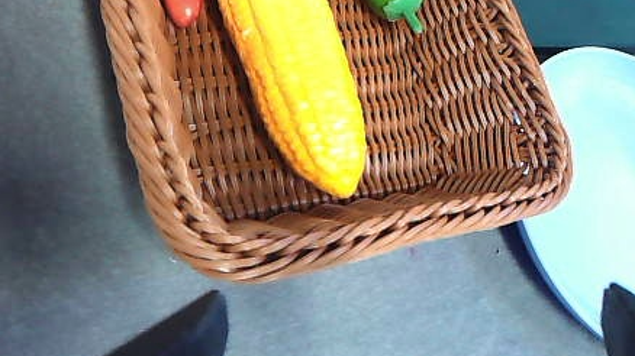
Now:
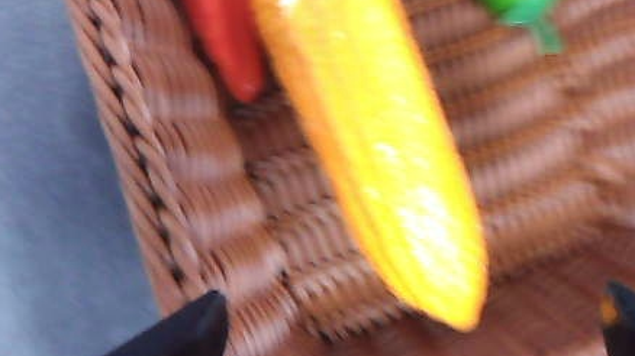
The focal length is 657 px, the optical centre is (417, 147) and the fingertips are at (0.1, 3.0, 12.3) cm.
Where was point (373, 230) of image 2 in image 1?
[289, 109]
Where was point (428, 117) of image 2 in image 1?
[336, 40]
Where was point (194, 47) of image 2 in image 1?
out of view
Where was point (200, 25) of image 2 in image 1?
out of view
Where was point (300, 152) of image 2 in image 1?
[219, 78]
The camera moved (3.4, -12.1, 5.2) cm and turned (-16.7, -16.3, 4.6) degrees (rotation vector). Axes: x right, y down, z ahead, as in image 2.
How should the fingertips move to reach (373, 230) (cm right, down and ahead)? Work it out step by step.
Match in image 1: (289, 109)
Lens distortion: small
Without the rotation = (289, 109) rotated by (16.7, 16.3, -4.6) degrees = (466, -88)
Shift in y = -88 - 230 = -318 px
Pixels from centre = -88 - 147 = -235 px
Depth = (focal length · move down - pixels from centre · move ahead) / shift = (657 · (-12.1) - (-235) · 5.2) / (-318) = (-7949.7 - (-1222)) / (-318) = -6727.7 / (-318) = 21.2 cm
Right of the camera = (x - centre x) · depth / focal length = (373 - 417) · 21.2 / 657 = -1.4 cm
Down from the camera = (y - centre y) · depth / focal length = (230 - 147) · 21.2 / 657 = 2.7 cm
From the fingertips = (right, down, depth) - fingertips = (-1.4, 2.7, 21.2) - (0.1, 3.0, 12.3) = (-1.5, -0.3, 8.9) cm
Is that point where the fingertips would close? no
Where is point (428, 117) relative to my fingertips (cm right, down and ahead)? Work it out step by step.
Match in image 1: (336, 40)
Lens distortion: small
Without the rotation = (336, 40) rotated by (16.7, 16.3, -4.6) degrees = (509, -175)
Shift in y = -175 - 117 = -292 px
Pixels from centre = -175 - 147 = -322 px
Depth = (focal length · move down - pixels from centre · move ahead) / shift = (657 · (-12.1) - (-322) · 5.2) / (-292) = (-7949.7 - (-1674.4)) / (-292) = -6275.3 / (-292) = 21.5 cm
Right of the camera = (x - centre x) · depth / focal length = (428 - 417) · 21.5 / 657 = 0.4 cm
Down from the camera = (y - centre y) · depth / focal length = (117 - 147) · 21.5 / 657 = -1.0 cm
From the fingertips = (right, down, depth) - fingertips = (0.4, -1.0, 21.5) - (0.1, 3.0, 12.3) = (0.3, -4.0, 9.2) cm
Is that point where the fingertips would close? no
